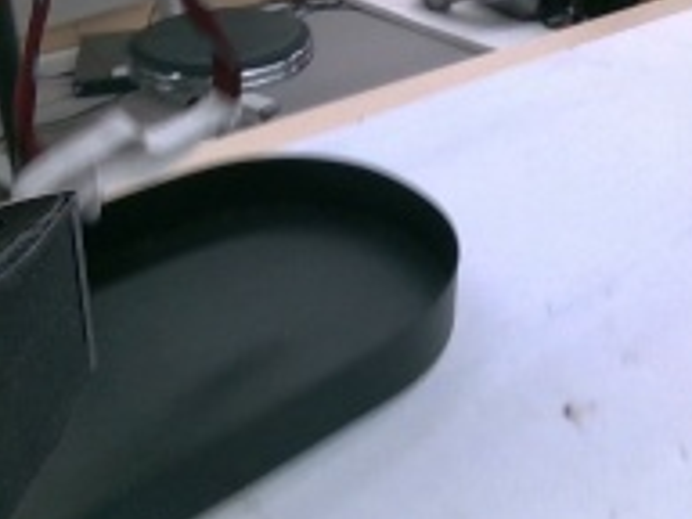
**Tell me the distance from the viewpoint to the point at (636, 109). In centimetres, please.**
Maybe 48.8 centimetres.

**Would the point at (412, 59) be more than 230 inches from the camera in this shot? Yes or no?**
no

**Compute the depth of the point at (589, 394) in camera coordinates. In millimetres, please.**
Looks like 287 millimetres.

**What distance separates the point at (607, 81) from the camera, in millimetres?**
530 millimetres or so.

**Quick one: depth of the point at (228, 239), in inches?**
That's 14.9 inches.

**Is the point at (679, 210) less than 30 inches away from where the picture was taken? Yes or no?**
yes

